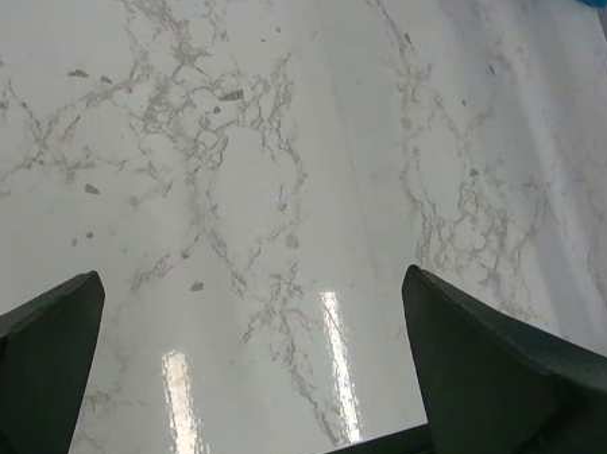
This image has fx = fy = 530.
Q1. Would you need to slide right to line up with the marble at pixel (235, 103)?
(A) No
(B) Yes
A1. A

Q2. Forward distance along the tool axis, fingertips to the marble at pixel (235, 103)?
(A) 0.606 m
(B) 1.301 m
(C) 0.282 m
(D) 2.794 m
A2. C

